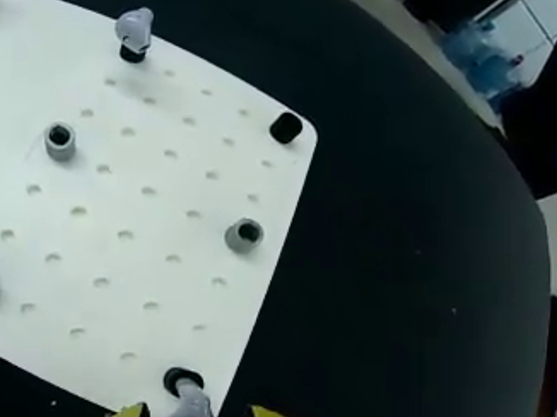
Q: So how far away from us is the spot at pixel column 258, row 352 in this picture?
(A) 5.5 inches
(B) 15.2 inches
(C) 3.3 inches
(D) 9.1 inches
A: A
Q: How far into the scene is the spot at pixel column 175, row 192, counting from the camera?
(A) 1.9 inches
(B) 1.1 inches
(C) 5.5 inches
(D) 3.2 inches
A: C
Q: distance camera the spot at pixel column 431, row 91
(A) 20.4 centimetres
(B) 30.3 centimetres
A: B
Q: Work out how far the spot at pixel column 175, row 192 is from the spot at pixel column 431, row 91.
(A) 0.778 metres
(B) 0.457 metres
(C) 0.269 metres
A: C
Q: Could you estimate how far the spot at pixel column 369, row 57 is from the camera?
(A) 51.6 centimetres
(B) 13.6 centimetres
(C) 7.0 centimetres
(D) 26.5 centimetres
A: D
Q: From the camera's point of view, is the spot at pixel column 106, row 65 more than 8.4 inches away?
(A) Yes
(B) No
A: B
